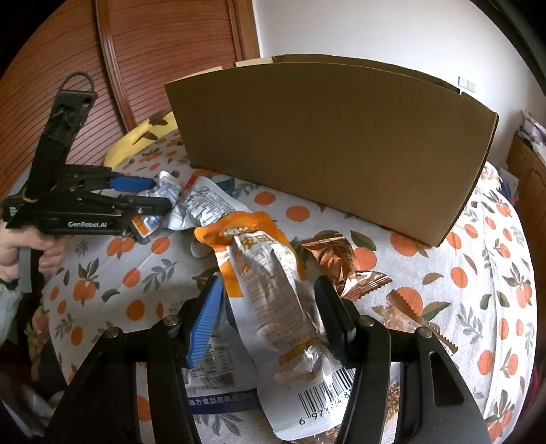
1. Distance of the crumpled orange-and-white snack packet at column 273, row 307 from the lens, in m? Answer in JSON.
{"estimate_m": 0.098}
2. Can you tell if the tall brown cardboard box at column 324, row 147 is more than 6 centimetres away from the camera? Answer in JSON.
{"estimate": true}
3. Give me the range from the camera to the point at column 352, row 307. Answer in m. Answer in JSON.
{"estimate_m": 0.083}
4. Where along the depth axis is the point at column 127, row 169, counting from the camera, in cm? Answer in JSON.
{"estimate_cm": 31.2}
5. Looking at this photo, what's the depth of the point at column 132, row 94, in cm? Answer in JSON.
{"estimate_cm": 54.6}
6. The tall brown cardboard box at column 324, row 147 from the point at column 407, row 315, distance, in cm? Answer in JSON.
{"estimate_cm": 13.3}
